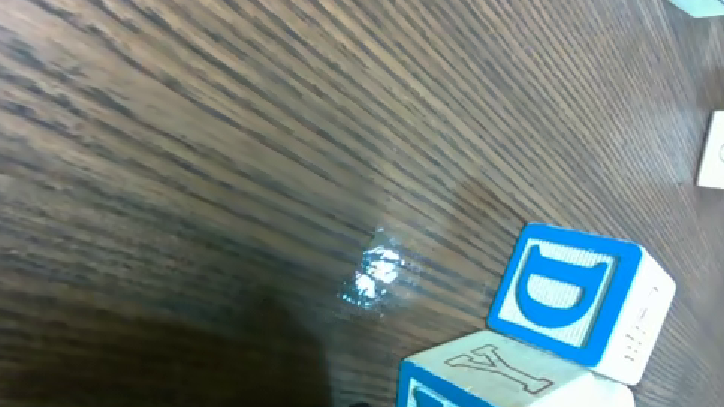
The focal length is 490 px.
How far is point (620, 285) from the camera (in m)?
0.105
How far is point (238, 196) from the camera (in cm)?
7.5
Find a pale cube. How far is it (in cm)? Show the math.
Position in the image: (587, 291)
Edges: (508, 263), (660, 326)
Apparent size = √((660 − 508)² + (326 − 263)²) = 165 px
Real size ≈ 3.9 cm
Distance = focal length × real size / apparent size = 490 × 3.9 / 165 = 11.6 cm
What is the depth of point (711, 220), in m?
0.226
